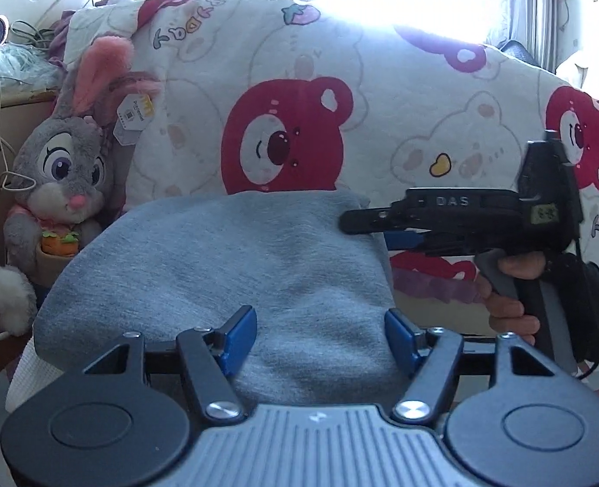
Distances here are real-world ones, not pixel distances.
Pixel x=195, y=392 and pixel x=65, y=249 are 51 cm apart.
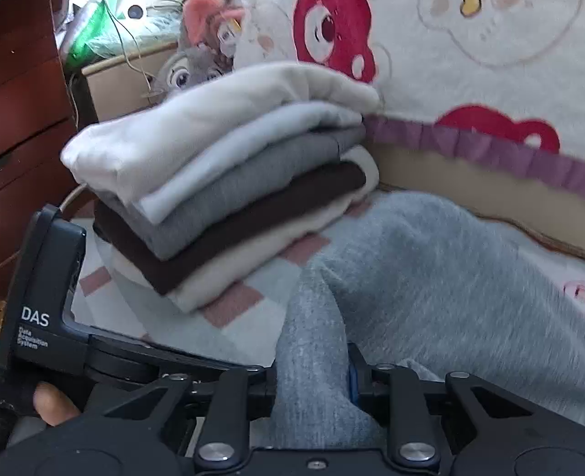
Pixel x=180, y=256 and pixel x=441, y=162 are 38 cm apart.
